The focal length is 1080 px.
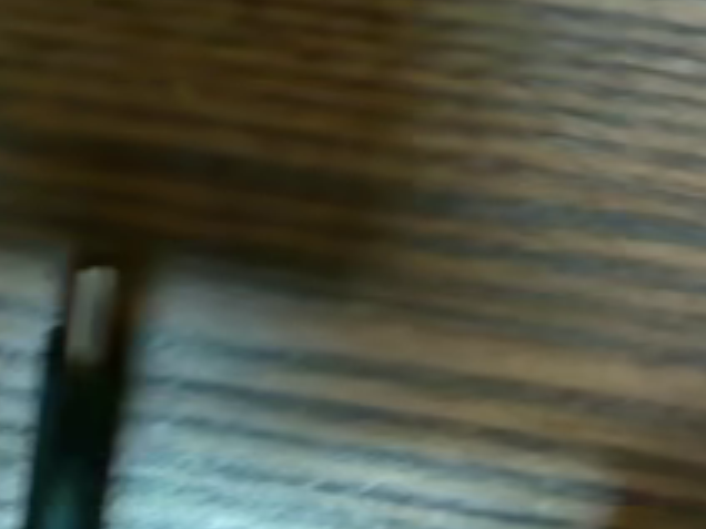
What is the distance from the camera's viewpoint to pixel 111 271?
0.290ft

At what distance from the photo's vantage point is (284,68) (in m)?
0.083

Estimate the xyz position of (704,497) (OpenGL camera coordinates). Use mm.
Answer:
(31, -21, -102)

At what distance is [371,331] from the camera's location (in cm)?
9.3

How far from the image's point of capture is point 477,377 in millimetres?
95

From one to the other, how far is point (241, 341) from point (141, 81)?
2.4cm

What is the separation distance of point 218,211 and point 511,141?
2.4cm

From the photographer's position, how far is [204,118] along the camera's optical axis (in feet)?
0.275

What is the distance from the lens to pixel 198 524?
99 mm

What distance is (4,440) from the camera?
0.094 meters

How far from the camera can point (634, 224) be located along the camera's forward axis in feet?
0.297

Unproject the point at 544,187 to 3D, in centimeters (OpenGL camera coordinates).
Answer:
(1.5, 0.6, -8.9)

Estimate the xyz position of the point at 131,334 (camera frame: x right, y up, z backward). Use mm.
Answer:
(-19, -6, -91)

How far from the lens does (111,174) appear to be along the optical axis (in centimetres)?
8.5
